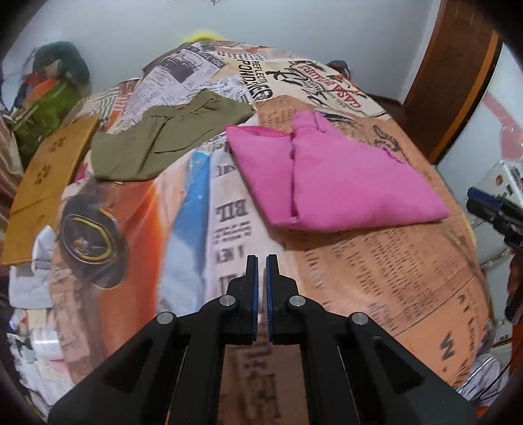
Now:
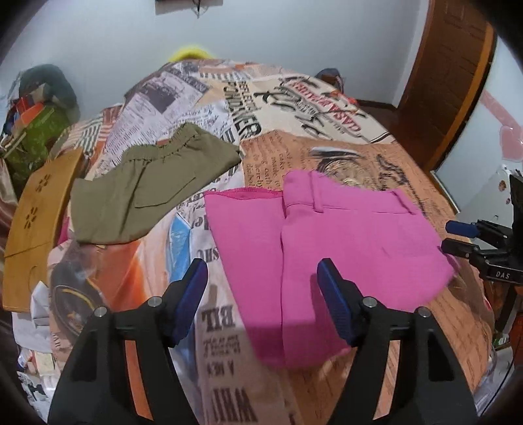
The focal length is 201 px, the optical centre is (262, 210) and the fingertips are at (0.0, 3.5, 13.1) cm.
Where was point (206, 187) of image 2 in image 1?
[223, 132]
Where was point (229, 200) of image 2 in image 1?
[246, 133]
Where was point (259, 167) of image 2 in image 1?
[271, 116]
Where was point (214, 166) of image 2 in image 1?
[229, 121]
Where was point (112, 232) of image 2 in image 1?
[131, 170]
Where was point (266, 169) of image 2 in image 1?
[276, 118]
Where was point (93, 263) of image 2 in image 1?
[109, 196]
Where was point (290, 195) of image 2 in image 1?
[297, 124]
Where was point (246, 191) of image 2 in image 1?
[260, 129]
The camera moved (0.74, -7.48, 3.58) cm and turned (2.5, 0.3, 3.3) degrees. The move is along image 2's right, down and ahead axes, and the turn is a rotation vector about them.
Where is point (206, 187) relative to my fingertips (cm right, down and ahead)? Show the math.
Same point in image 1: (223, 132)
Lens distortion: too large to triangulate
Depth by eye ≈ 26.5 cm
Right of the camera ≈ -7.6 cm
Down from the camera ≈ -3.2 cm
Offset = (right, down, depth) − fingertips = (-7.6, -3.2, 26.5) − (0.0, 3.5, 13.1) = (-7.6, -6.7, 13.4) cm
Would the fingertips close on that exact spot? no
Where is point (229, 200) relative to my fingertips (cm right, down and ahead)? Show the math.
Same point in image 1: (246, 133)
Lens distortion: too large to triangulate
Depth by eye ≈ 19.8 cm
Right of the camera = (x − centre x) × depth ÷ focal length = (229 − 262) × 19.8 ÷ 201 = -3.3 cm
Down from the camera = (y − centre y) × depth ÷ focal length = (200 − 210) × 19.8 ÷ 201 = -1.0 cm
Offset = (right, down, depth) − fingertips = (-3.3, -1.0, 19.8) − (0.0, 3.5, 13.1) = (-3.3, -4.5, 6.7) cm
Would the fingertips close on that exact spot? no
